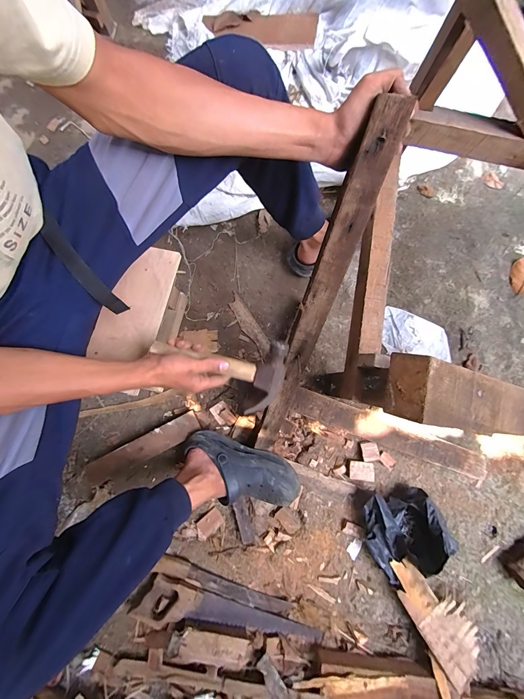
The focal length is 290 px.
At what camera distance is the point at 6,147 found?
23.7 centimetres

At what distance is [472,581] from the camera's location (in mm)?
740

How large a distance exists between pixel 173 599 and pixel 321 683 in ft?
1.121

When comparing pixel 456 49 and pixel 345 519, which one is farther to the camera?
pixel 345 519

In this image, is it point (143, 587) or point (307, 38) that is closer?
point (143, 587)

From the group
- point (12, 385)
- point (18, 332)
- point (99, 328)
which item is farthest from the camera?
point (99, 328)

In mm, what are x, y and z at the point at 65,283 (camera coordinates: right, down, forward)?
(-277, -95, 396)

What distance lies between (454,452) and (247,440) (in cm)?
48.1

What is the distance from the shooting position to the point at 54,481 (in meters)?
0.382

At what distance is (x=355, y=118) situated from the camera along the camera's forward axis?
0.326 m

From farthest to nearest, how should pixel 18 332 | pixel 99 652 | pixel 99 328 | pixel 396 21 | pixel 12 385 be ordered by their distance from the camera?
pixel 396 21
pixel 99 652
pixel 99 328
pixel 18 332
pixel 12 385

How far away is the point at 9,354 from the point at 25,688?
0.347 meters

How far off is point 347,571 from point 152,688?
1.616ft

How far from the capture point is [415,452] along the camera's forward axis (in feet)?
2.372

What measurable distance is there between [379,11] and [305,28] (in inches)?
8.47

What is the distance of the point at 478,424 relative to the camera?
0.311m

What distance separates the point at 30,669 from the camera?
1.053 feet

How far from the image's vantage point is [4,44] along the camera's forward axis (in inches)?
7.56

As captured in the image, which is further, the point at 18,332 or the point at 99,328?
the point at 99,328

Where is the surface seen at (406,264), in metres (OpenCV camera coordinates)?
(0.396, -0.243, 0.812)

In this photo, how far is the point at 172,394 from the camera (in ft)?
2.525

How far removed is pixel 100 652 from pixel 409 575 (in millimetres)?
703

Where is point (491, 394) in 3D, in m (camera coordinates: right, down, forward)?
(0.237, 0.044, 0.322)
